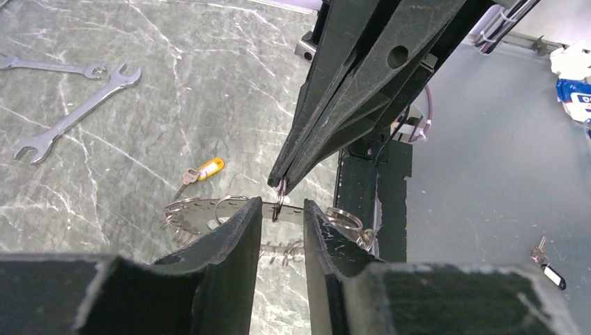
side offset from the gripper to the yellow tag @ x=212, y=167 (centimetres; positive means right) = -12.5
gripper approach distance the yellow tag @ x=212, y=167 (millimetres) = 217
